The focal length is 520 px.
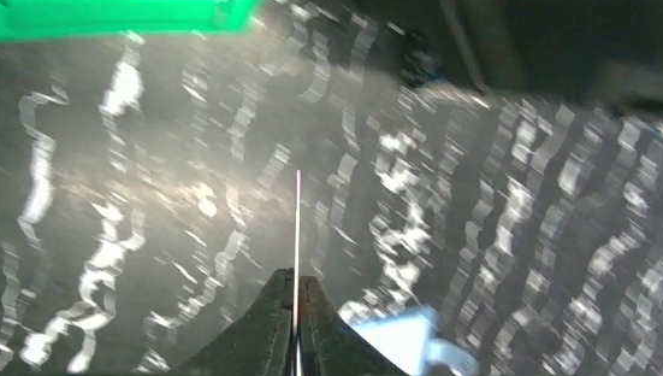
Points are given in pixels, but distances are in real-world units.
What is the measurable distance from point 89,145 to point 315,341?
8.89 inches

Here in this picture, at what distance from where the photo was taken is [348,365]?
0.267 ft

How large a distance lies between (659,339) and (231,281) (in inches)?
22.68

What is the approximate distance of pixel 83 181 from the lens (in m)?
0.277

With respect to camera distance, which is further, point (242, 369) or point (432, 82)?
point (432, 82)

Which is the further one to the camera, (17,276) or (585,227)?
(585,227)

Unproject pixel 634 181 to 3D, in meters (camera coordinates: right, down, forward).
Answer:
(0.287, -0.005, 0.508)

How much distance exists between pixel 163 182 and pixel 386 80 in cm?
15.6

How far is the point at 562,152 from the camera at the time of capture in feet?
1.467

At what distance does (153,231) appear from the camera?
0.304 metres

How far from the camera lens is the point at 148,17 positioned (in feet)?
0.770

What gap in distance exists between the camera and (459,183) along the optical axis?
40.4cm

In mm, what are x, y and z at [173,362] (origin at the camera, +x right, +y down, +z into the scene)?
(-106, 117, 338)

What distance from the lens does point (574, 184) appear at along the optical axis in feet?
1.538

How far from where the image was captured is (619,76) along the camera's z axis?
19.9 cm

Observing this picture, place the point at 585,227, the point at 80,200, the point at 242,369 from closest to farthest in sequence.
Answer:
the point at 242,369, the point at 80,200, the point at 585,227

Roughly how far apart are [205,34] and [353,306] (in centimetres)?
22.4

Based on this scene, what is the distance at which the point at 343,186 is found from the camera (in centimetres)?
35.7

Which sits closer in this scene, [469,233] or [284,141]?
[284,141]

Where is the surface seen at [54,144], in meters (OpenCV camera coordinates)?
(-0.144, -0.023, 0.264)

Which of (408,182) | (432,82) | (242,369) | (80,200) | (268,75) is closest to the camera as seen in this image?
(242,369)

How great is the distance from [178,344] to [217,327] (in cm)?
2.8

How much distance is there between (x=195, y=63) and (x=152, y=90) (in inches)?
1.10
